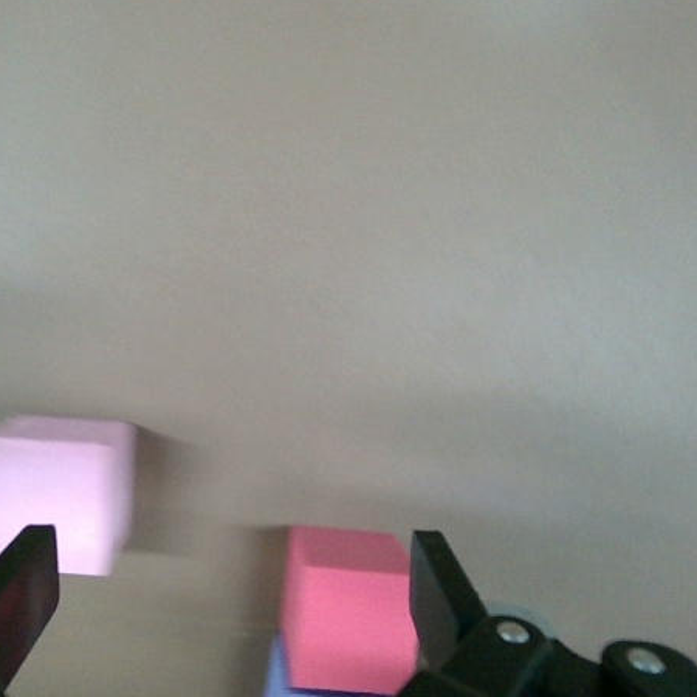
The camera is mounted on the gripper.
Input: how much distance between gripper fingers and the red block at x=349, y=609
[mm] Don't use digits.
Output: One hundred thirty-seven millimetres
